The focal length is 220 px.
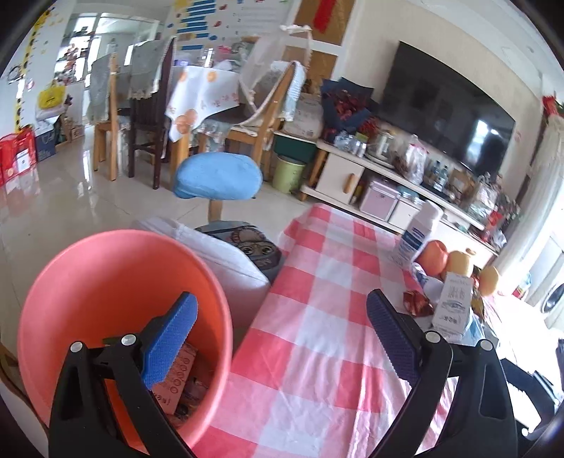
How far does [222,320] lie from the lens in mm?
145

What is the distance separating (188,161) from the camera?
496 millimetres

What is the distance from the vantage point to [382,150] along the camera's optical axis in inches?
48.61

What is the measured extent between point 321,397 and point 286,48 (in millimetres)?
1885

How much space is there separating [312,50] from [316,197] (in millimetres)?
1150

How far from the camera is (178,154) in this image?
1.078m

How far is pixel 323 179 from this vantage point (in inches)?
54.65

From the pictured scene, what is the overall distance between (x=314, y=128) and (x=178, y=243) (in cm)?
141.3

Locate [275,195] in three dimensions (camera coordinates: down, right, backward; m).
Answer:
(-0.269, -0.054, -1.521)

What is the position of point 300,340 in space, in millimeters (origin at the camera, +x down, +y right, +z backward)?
(112, 18, -206)

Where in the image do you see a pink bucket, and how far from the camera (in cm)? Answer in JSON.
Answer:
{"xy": [106, 275], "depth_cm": 17.8}

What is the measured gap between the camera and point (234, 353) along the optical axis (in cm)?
18.3

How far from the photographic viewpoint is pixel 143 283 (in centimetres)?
20.5

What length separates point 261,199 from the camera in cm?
141.3

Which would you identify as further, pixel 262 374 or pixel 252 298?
pixel 252 298

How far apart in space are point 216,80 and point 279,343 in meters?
1.240

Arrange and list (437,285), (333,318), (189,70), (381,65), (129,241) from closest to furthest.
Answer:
(129,241), (333,318), (437,285), (189,70), (381,65)

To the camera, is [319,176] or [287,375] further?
[319,176]
